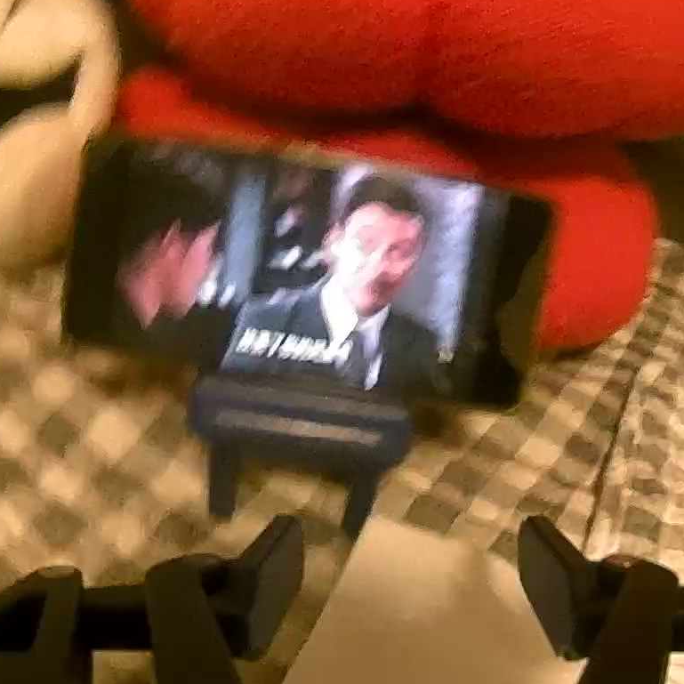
Carrying the phone to the red cushion near column 511, row 17 means a horizontal move to the right in the frame.
Toward the dark stand near column 349, row 435, the phone must move in the image in this vertical direction: down.
In this photo, the way the dark stand near column 349, row 435 must go, left or right, to reach the red cushion near column 511, row 17 is right.
Toward the red cushion near column 511, row 17, the phone must move in the image in this vertical direction: up.
